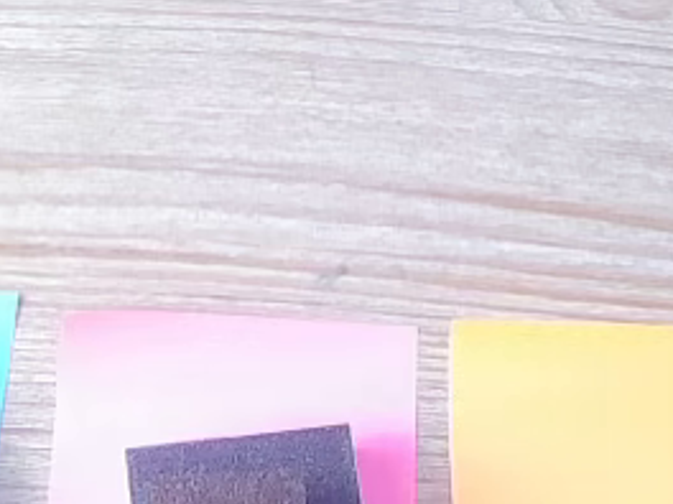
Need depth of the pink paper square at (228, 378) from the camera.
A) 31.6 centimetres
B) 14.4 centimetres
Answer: A
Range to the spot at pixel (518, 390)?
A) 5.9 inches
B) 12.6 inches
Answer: B
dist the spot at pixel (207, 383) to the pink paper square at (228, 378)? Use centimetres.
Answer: 0.7 centimetres.
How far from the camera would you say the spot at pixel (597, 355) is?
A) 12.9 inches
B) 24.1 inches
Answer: A
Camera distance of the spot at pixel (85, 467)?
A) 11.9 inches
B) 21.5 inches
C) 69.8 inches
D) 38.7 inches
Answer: A
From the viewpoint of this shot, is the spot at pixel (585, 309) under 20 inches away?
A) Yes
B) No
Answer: A
